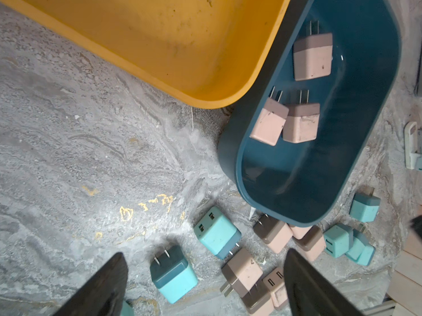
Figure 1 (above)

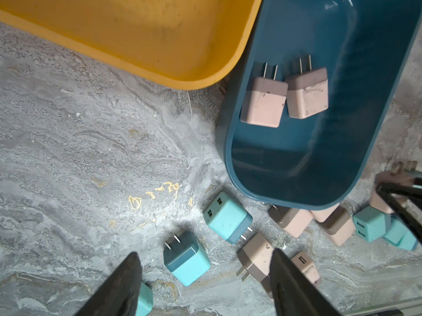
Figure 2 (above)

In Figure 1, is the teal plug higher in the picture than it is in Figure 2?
No.
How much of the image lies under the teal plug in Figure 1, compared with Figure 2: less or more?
Less.
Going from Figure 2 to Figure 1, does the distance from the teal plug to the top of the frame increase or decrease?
Increase.
